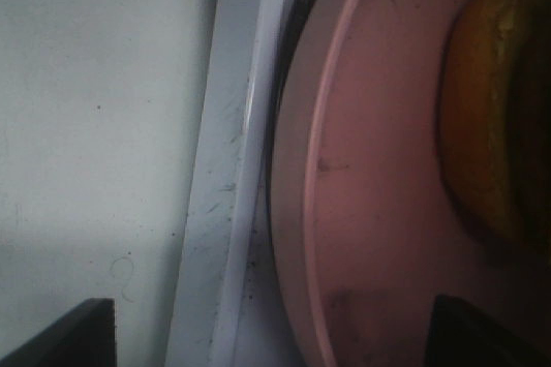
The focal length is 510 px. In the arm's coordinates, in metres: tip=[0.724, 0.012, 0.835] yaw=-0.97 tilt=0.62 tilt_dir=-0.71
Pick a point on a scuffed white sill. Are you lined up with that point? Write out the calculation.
Scuffed white sill: at (221, 233)
Spot straight below the gripper: (135, 246)
Offset right in the image ≈ 0.014 m
Offset up in the image ≈ 0.012 m
Image right, in the arm's axes = (cos(yaw), sin(yaw)) = (cos(-0.97), sin(-0.97)) = (0.565, -0.825)
Image up, in the arm's axes = (-sin(yaw), cos(yaw)) = (0.825, 0.565)
Move = offset right × image right + offset up × image up = 0.014 × (0.565, -0.825) + 0.012 × (0.825, 0.565) = (0.018, -0.005) m
Goal = tip + move = (0.724, 0.012) + (0.018, -0.005) = (0.742, 0.007) m
Length of the move = √(0.018² + (-0.005)²) = 0.019 m
Lined up (within 0.02 m)? 0.019 < 0.02, so yes
